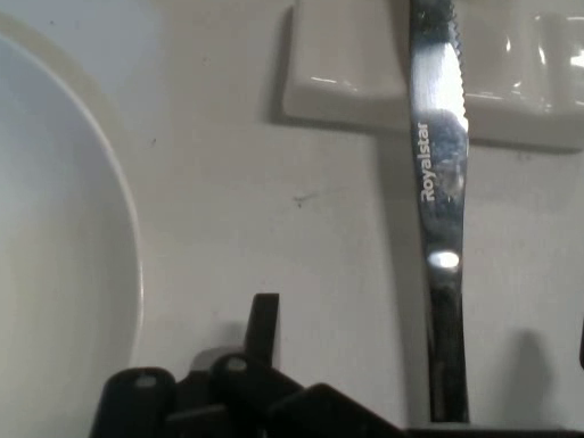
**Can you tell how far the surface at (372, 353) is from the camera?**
about 20.8 cm

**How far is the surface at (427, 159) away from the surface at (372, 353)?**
about 6.1 cm

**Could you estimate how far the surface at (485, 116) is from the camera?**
about 21.8 cm

